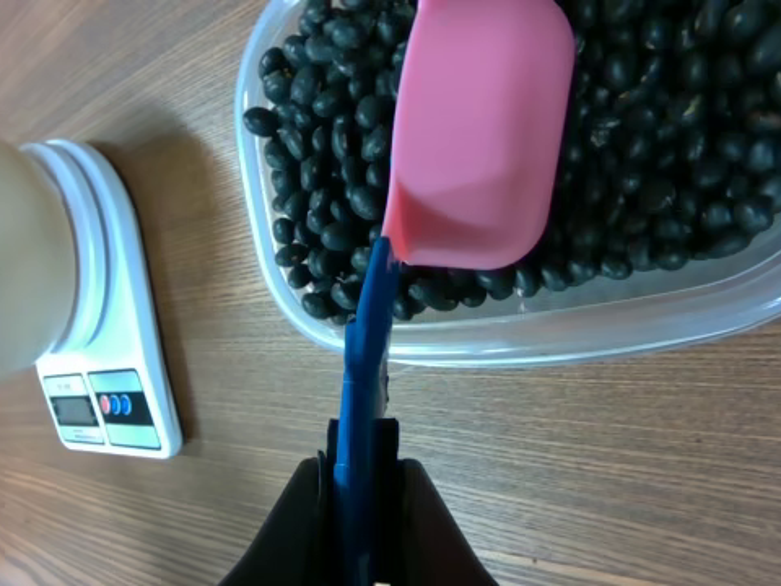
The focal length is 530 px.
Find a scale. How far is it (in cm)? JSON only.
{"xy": [100, 368], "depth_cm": 35.1}
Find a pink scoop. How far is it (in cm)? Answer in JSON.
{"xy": [490, 54], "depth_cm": 12.3}
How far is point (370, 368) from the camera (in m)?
0.09
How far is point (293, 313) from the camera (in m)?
0.17
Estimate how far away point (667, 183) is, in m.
0.14
